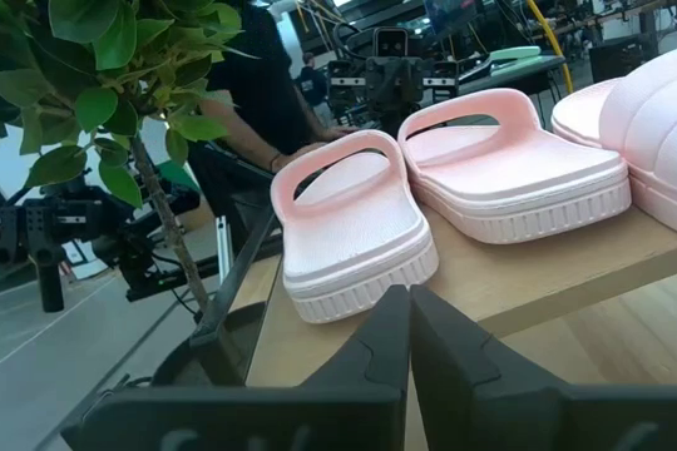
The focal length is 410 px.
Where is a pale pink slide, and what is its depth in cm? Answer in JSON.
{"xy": [359, 249], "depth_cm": 18.3}
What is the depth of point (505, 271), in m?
0.18
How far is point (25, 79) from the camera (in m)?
0.20
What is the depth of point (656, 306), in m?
0.33
